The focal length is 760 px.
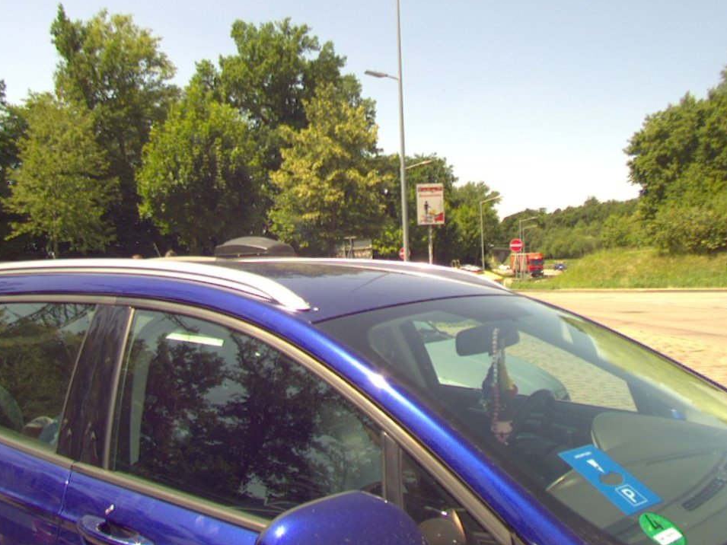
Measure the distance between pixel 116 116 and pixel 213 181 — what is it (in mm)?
11511

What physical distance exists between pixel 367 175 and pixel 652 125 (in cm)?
3199

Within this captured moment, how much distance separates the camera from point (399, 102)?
27313 mm

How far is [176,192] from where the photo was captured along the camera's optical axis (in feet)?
110

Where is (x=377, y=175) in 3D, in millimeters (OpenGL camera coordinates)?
(400, 3008, -24388)

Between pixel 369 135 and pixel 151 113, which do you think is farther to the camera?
pixel 151 113

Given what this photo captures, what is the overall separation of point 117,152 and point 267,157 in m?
23.4

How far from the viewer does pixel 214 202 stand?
34.6 metres

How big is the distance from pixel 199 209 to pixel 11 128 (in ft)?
40.4

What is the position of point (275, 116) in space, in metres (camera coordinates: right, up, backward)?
(-8.32, 14.25, -70.29)

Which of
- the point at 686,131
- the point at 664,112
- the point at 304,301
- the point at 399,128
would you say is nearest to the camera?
the point at 304,301

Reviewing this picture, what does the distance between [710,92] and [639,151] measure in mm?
5957

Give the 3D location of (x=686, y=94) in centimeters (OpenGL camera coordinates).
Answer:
(2020, 1099, -5016)

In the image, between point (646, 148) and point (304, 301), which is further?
point (646, 148)

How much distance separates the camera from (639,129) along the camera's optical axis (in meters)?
51.4

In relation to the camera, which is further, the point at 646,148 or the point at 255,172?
the point at 646,148

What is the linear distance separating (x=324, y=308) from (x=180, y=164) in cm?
3277

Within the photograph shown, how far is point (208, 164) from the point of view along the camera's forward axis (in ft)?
112

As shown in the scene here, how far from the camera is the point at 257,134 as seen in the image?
226ft

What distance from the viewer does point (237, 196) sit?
34.2m

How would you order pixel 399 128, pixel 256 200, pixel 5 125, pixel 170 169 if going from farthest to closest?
pixel 5 125 > pixel 256 200 > pixel 170 169 > pixel 399 128

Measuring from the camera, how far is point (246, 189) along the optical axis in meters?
35.6

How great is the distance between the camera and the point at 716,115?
4807 cm
